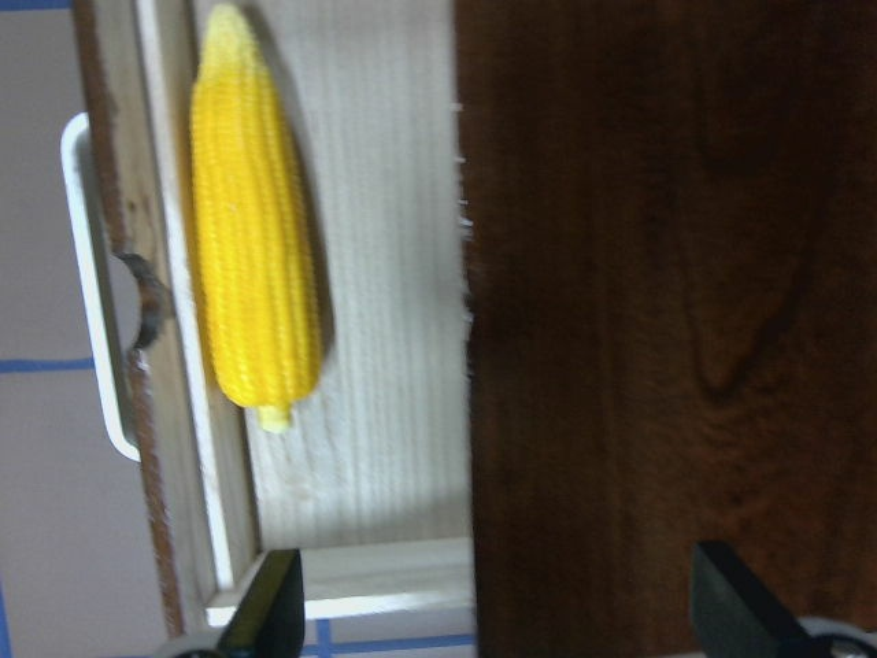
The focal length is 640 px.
How should the jaws travel relative to themselves to get to the corn located at x=254, y=252?
Left 9.4 centimetres, up 7.8 centimetres, forward 12.2 centimetres
Robot self-check: advance 36 centimetres in gripper direction; still short of the drawer located at x=363, y=485?
No
Estimate the left/right move needed to align the gripper with the drawer located at x=363, y=485.
Left 5.2 centimetres
